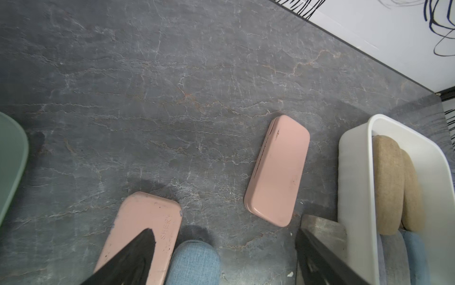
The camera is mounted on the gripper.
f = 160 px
For the fingertips to be even with the pink case at (270, 195), the arm must advance 11.4 cm.
Right now, the white bin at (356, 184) is 28.3 cm from the gripper tips.
Measured left/right from the fingertips, the pink case at (270, 195) sits 6.6 cm to the right.
